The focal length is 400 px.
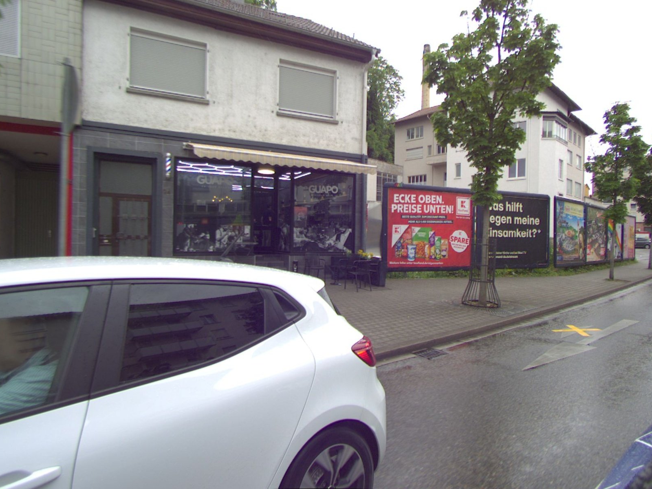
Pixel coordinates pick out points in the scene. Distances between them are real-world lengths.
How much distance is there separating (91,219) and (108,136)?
1970 millimetres

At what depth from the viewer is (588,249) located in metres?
18.6

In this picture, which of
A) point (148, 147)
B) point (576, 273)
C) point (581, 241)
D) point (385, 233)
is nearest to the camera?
point (148, 147)

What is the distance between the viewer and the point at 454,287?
11475mm

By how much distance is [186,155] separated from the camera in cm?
1059

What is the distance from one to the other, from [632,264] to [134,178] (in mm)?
25973

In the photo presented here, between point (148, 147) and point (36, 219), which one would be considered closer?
point (148, 147)

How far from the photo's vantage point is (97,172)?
9.89 meters

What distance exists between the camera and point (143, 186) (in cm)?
1049

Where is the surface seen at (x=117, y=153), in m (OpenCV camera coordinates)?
(-5.17, -2.16, 9.97)

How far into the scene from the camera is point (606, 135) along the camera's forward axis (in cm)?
1562

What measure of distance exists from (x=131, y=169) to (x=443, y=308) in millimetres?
8308

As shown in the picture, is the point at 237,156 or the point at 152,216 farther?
the point at 152,216

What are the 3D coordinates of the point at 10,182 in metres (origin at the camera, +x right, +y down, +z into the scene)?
(-9.98, -1.88, 12.71)

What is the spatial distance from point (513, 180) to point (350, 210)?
3885cm

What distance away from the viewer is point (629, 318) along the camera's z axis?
26.5 feet

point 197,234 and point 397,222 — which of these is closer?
point 197,234

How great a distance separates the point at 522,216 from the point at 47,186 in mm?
16976

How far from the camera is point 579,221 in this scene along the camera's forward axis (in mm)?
17856

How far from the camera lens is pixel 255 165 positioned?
453 inches

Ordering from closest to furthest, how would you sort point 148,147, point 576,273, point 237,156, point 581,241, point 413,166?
point 237,156
point 148,147
point 576,273
point 581,241
point 413,166

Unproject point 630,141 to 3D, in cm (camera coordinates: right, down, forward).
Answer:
(1082, -353, 1439)

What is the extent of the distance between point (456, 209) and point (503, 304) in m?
5.96
